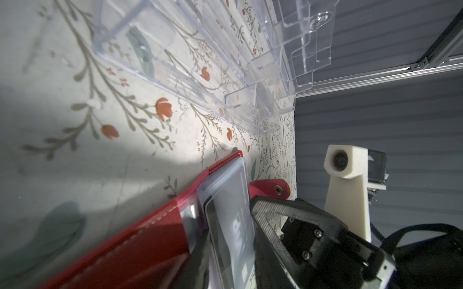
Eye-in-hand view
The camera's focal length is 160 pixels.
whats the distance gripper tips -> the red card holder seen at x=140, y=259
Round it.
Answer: 2 inches.
